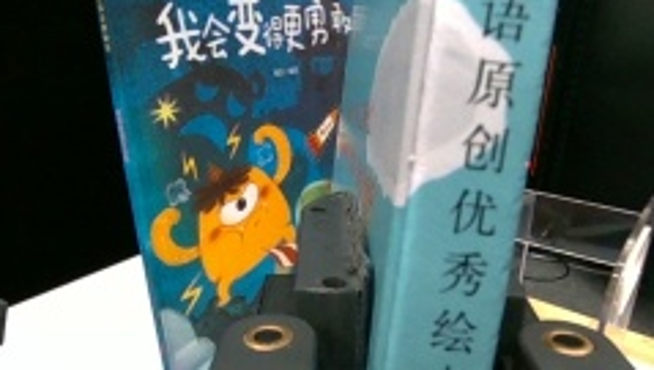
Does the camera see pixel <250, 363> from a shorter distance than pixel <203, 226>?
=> yes
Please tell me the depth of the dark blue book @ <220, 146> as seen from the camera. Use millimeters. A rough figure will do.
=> 376 millimeters from the camera.
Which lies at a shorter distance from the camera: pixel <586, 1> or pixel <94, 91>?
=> Pixel <94, 91> is the nearer one.
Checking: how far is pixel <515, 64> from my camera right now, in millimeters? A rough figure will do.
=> Approximately 61 millimeters.
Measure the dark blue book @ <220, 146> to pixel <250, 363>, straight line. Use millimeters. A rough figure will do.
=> My estimate is 316 millimeters.
